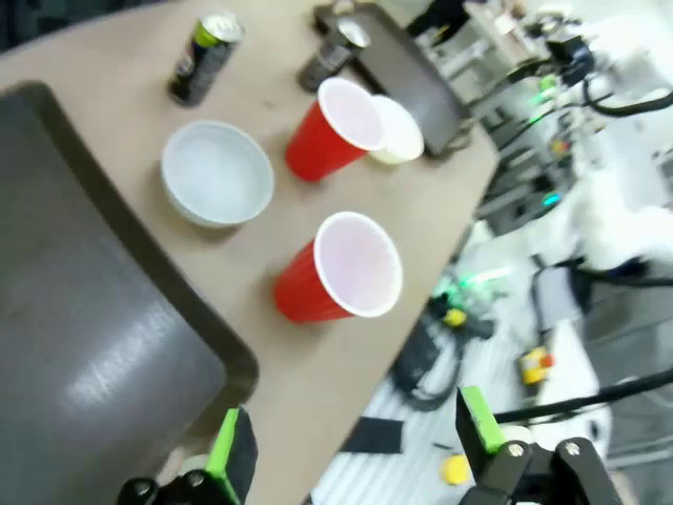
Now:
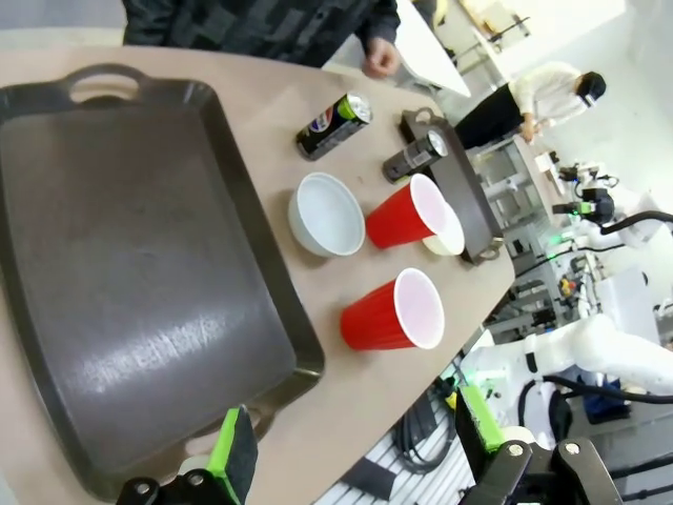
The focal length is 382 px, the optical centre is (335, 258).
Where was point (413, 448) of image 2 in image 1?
[416, 386]
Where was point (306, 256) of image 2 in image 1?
[208, 232]
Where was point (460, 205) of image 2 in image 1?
[413, 94]
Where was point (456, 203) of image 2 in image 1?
[408, 93]
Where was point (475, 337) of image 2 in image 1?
[465, 237]
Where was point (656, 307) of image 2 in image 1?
[655, 155]
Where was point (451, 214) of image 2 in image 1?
[396, 112]
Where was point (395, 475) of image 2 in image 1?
[402, 421]
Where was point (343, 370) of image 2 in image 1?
[291, 354]
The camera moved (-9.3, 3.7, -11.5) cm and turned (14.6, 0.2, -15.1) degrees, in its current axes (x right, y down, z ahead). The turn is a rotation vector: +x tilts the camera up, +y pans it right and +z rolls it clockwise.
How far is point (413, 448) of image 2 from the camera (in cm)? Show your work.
Same point in image 1: (416, 386)
Lens distortion: too large to triangulate
Depth ≈ 69.1 cm
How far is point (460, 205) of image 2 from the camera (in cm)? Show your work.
Same point in image 1: (413, 94)
Lens distortion: too large to triangulate
Depth ≈ 90.7 cm
